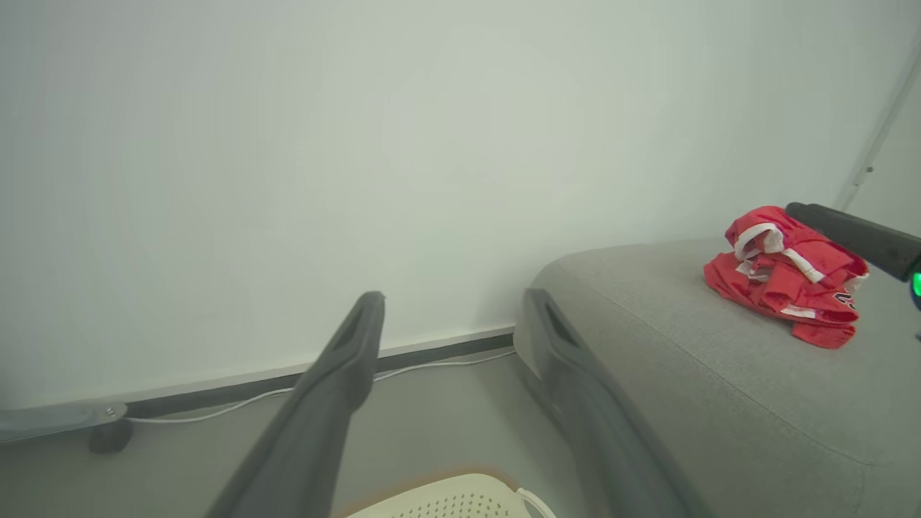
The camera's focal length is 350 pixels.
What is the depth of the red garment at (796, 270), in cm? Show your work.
Real size ≈ 13.3 cm
Edge pixels: (769, 315), (819, 234)
Apparent size = √((819 - 769)² + (315 - 234)²) = 95 px
Distance = focal length · real size / apparent size = 350 · 13.3 / 95 = 49.0 cm
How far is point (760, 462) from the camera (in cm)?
37.2
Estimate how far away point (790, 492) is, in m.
0.349
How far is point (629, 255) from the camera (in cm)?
71.1
